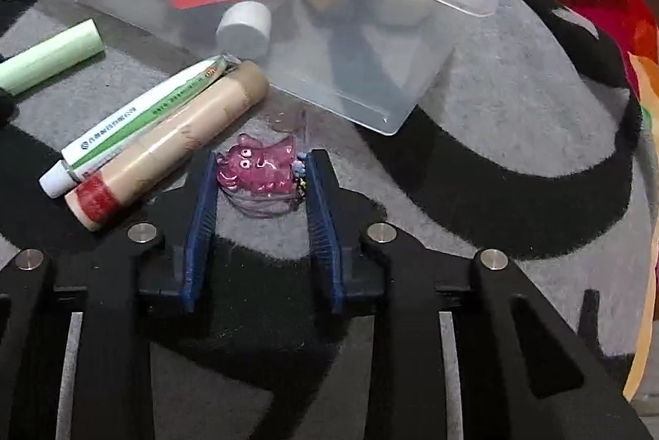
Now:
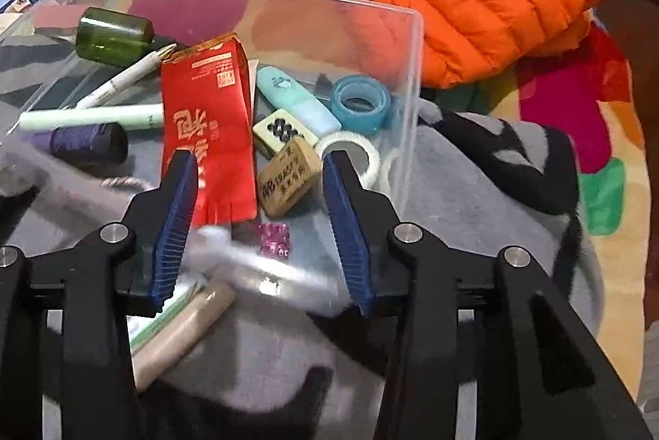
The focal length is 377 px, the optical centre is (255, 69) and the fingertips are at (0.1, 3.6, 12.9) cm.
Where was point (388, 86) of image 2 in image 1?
out of view
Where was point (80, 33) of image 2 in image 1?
out of view
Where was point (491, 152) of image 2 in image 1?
[550, 8]
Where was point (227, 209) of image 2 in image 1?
out of view
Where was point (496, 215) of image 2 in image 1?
[557, 63]
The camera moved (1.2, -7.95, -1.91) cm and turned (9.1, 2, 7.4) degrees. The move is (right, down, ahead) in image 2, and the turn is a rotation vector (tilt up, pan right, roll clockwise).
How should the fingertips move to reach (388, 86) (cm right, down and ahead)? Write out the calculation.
Match in image 1: out of view, so can't triangulate
Depth ≈ 23.8 cm
Right of the camera ≈ 8.8 cm
Down from the camera ≈ 1.1 cm
Offset = (right, down, depth) - fingertips = (8.8, 1.1, 23.8) - (0.1, 3.6, 12.9) = (8.7, -2.5, 10.9) cm
Between the fingers? no
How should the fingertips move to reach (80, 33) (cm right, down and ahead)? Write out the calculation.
Match in image 1: out of view, so can't triangulate
Depth ≈ 25.6 cm
Right of the camera ≈ -13.0 cm
Down from the camera ≈ -2.7 cm
Offset = (right, down, depth) - fingertips = (-13.0, -2.7, 25.6) - (0.1, 3.6, 12.9) = (-13.1, -6.3, 12.7) cm
Between the fingers? no
